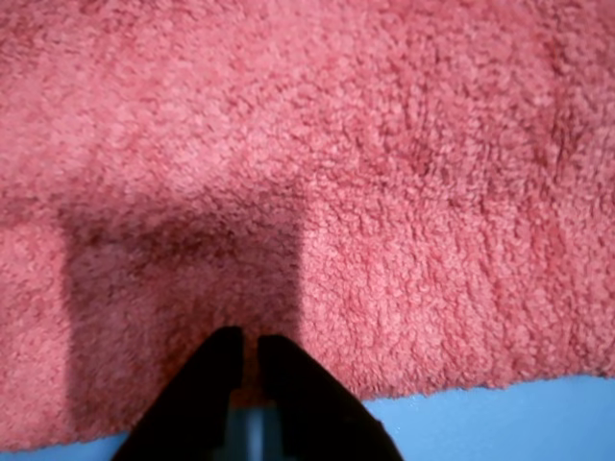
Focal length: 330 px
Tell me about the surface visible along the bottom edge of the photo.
It is a plain, light blue surface.
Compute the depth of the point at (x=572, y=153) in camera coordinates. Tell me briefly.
Depth: 62 millimetres.
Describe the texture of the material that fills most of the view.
It looks soft and fuzzy, with a short, tufted pile.
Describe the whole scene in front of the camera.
A fuzzy pinkish-red cloth, like a towel or mat, fills most of the view and lies on a blue surface. The dark tips of the gripper reach in from the bottom edge, and a shadow falls across the cloth.
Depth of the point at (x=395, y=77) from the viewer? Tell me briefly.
About 62 millimetres from the camera.
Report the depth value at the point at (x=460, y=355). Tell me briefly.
Depth: 72 millimetres.
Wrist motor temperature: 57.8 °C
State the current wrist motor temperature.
The wrist motor temperature is 57.8 °C.
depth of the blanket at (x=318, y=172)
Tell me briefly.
The depth is 68 millimetres.
